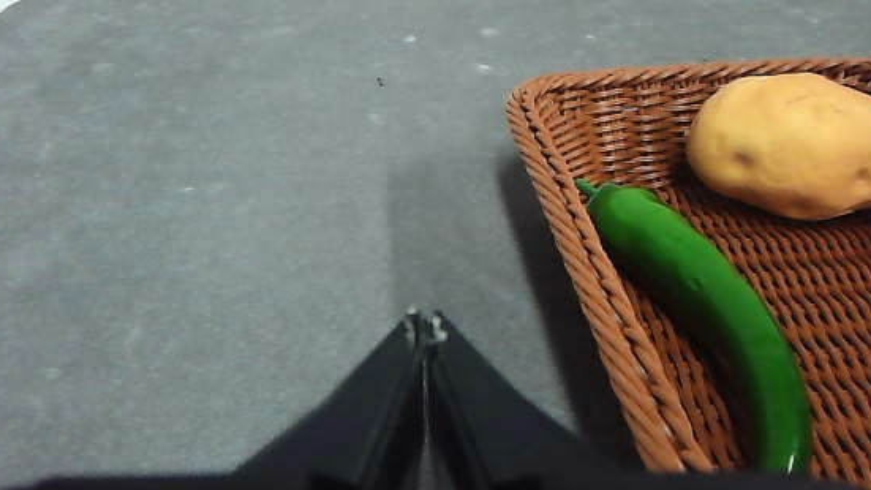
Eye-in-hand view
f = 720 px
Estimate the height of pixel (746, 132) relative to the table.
2.3 inches.
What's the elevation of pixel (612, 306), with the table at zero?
2.1 inches.
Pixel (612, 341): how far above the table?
2.1 inches.
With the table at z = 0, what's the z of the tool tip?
4.5 inches.
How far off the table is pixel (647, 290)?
0.6 inches.
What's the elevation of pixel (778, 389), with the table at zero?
1.2 inches.
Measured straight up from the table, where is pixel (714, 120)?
2.3 inches.
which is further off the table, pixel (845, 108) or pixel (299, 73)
Pixel (845, 108).
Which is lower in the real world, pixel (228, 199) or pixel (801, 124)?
Pixel (228, 199).
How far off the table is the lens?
8.2 inches.
